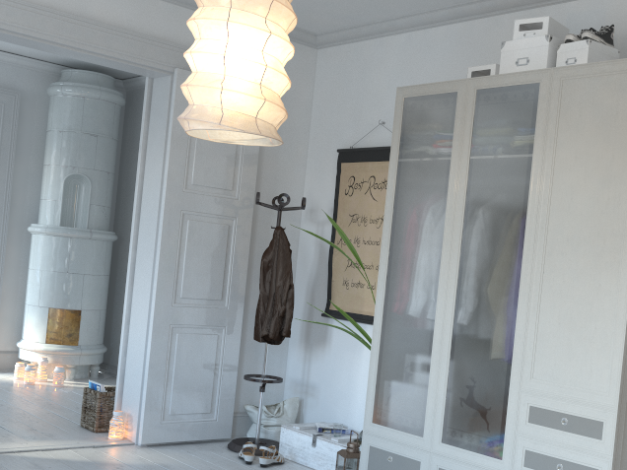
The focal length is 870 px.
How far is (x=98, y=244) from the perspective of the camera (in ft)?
25.8

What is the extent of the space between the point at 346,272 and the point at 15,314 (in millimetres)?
3748

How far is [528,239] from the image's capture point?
377cm

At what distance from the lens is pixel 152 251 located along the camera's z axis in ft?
18.1

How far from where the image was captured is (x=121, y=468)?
4840mm

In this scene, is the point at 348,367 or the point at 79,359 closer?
the point at 348,367

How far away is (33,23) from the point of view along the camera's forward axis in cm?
494

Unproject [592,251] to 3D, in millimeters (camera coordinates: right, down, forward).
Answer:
(1141, 68, 3522)

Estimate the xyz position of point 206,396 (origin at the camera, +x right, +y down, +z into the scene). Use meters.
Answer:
(-0.69, 1.05, 5.67)

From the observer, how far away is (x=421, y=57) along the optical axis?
5.45 metres

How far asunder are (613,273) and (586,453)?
74cm

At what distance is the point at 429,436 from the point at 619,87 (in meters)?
1.80

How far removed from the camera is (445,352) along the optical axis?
4.08 metres

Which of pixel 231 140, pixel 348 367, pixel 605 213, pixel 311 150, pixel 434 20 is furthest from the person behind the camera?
pixel 311 150

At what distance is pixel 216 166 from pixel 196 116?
3.07m

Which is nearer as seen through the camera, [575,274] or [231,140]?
[231,140]

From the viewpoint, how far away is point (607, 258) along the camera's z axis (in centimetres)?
347

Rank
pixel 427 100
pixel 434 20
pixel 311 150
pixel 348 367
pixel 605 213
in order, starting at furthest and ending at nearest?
pixel 427 100
pixel 311 150
pixel 348 367
pixel 434 20
pixel 605 213

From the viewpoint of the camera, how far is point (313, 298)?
603cm

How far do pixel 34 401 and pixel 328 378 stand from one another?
7.73 feet

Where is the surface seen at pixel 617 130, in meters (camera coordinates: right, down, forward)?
(1.23, -0.42, 3.50)

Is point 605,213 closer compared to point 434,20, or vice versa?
point 605,213

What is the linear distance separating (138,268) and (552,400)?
298 cm
